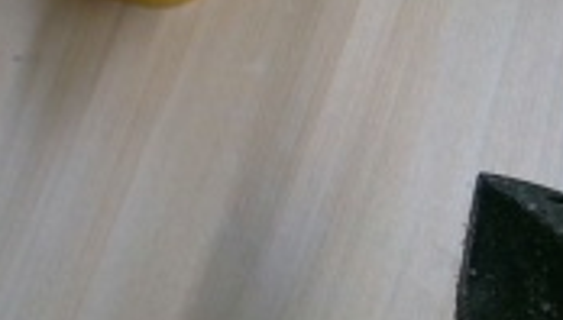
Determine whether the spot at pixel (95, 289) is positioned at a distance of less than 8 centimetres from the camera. no
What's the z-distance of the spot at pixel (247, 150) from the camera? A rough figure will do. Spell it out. eighteen centimetres
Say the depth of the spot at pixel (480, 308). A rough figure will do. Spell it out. ten centimetres
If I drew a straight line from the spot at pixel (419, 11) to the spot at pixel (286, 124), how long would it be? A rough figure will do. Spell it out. five centimetres
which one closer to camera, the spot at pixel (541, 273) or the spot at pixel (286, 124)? the spot at pixel (541, 273)
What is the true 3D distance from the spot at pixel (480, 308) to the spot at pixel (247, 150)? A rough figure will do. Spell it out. nine centimetres
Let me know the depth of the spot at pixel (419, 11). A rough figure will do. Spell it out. twenty centimetres
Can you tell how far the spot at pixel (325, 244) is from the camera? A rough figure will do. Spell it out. eighteen centimetres
